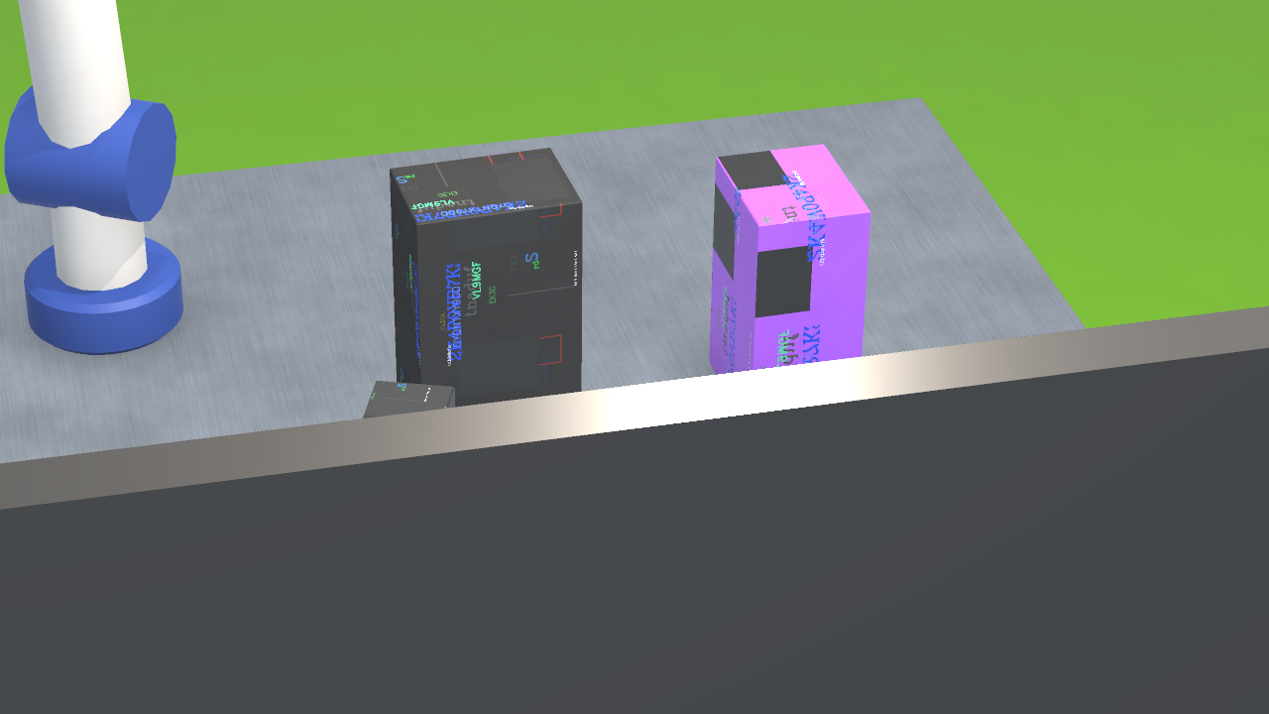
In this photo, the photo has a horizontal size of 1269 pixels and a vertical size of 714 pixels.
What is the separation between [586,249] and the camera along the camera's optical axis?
1891 millimetres

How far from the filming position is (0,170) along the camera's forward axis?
10.690 ft

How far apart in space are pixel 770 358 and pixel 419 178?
22.5 cm

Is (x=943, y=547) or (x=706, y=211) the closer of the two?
(x=943, y=547)

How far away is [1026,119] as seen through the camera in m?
3.392

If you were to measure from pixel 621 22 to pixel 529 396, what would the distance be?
1973 mm

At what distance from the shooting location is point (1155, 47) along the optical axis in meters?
3.552

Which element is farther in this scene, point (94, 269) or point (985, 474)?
point (94, 269)

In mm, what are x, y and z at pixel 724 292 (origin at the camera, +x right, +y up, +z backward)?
(51, 37, -1726)

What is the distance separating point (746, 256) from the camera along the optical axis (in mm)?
1673

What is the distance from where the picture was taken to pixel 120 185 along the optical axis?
5.629 ft

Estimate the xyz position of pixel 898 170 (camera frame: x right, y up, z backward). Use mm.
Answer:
(174, 123, -1984)

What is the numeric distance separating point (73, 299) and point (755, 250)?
0.411 m

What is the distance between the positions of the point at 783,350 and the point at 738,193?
3.64 inches

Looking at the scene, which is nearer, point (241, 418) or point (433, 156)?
point (241, 418)

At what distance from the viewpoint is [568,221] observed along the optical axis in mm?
1609

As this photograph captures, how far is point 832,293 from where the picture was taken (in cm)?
167.7
